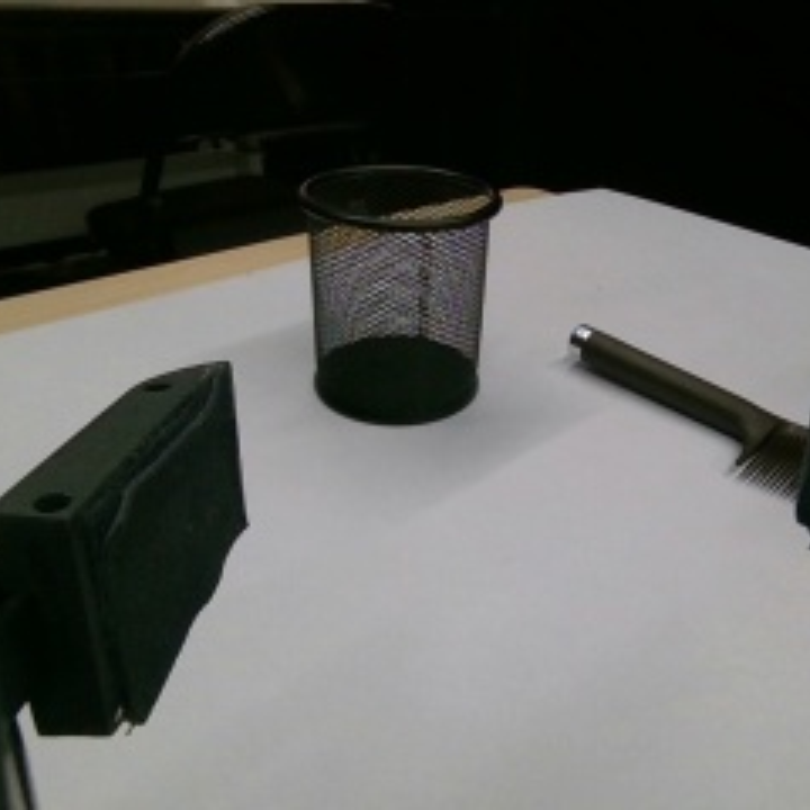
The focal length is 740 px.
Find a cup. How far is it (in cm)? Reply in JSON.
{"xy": [396, 295], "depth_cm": 31.1}
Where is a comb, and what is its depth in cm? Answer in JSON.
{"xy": [696, 396], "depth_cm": 35.9}
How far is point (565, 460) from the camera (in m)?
0.330
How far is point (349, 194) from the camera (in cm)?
34.8
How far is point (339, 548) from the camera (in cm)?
27.3
